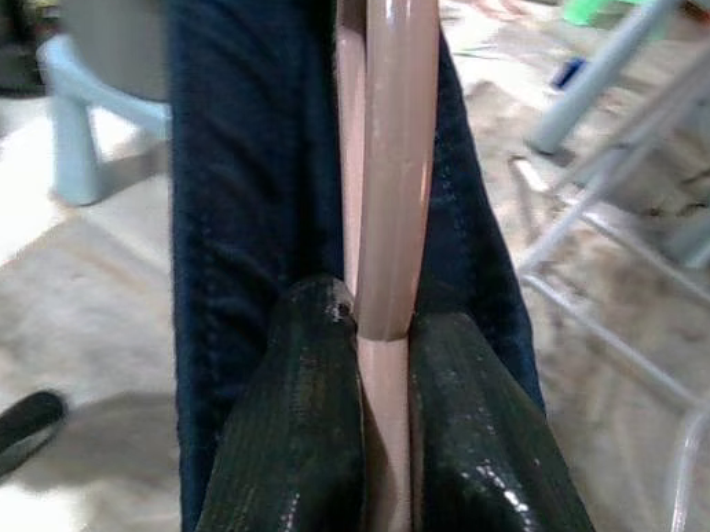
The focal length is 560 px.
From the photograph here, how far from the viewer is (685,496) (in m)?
0.872

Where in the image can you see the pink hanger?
(396, 135)

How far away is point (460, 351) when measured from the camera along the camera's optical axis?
68mm

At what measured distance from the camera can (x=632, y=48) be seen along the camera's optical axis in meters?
1.090

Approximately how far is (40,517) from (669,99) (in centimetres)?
97.7

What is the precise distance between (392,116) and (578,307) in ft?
3.463

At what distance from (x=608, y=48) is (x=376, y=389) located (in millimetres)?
1241

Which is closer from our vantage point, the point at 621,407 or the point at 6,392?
the point at 6,392

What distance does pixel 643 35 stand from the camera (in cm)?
106.6

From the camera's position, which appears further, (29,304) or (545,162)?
(545,162)

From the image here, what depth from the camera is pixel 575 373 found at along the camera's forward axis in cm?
96.9

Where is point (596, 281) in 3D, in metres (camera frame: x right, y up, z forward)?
(0.464, -0.029, 1.093)

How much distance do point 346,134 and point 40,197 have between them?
96.7 cm

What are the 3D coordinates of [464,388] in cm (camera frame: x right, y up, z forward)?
(1.2, -1.4, 6.3)

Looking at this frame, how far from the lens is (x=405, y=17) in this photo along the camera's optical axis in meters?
0.063

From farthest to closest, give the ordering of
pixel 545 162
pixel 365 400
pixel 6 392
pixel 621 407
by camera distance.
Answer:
pixel 545 162 → pixel 621 407 → pixel 6 392 → pixel 365 400

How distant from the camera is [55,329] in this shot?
80.9 centimetres

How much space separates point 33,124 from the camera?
38.04 inches
